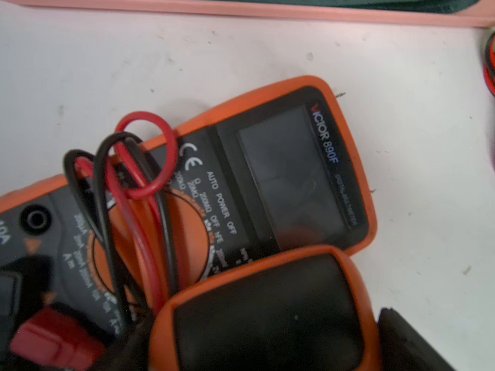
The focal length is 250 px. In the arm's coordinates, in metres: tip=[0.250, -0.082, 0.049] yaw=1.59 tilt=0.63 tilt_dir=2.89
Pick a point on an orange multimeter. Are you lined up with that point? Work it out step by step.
Orange multimeter: pixel (268, 192)
Where the gripper would land if lowered vertically: (254, 286)
Gap right in the picture ≈ 0.000 m
Gap up in the picture ≈ 0.046 m
Picture right, in the arm's axes = (cos(yaw), sin(yaw)) = (cos(1.59), sin(1.59)) = (-0.019, 1.000)
Picture up, in the arm's axes = (-sin(yaw), cos(yaw)) = (-1.000, -0.019)
Move = gap right * picture right + gap up * picture up = 0.000 * (-0.019, 1.000) + 0.046 * (-1.000, -0.019) = (-0.046, -0.001) m
New position = tip + move = (0.250, -0.082) + (-0.046, -0.001) = (0.204, -0.083) m
Distance to move = sqrt((-0.046)^2 + (-0.001)^2) = 0.046 m
Lined up (within 0.02 m)? 0.046 >= 0.02, so no
